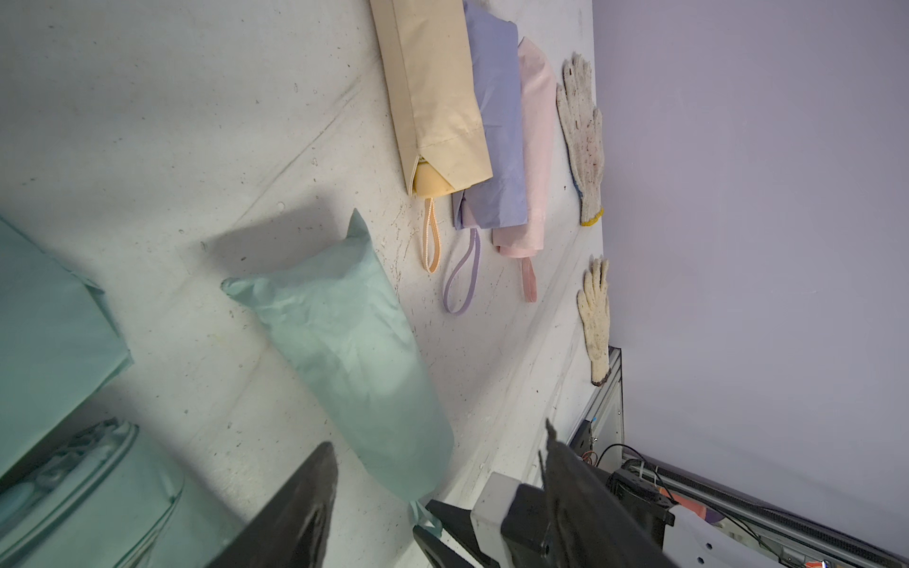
Q: How should the jaws travel relative to themselves to get to the fabric near column 326, row 306? Use centimetres.
A: 6.1 to the left / 0.4 up / 7.6 forward
